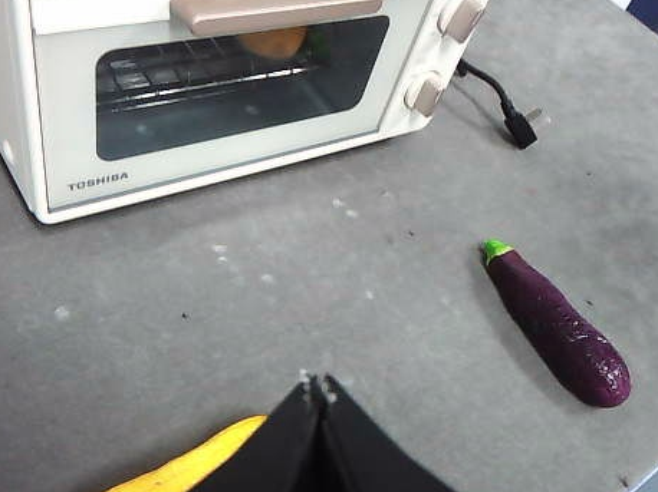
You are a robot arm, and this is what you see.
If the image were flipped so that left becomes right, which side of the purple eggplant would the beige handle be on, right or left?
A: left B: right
B

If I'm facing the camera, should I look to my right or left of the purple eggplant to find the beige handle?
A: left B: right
B

